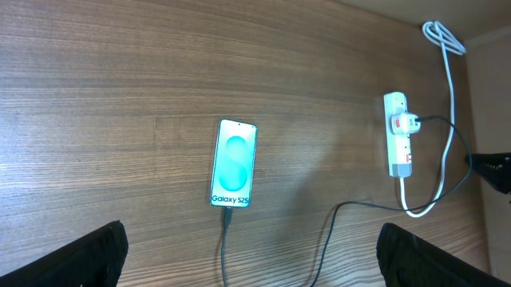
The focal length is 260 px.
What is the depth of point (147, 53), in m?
0.399
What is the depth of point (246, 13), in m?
0.485
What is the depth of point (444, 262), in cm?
6.6
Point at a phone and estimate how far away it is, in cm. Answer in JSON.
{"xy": [236, 139], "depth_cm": 44.7}
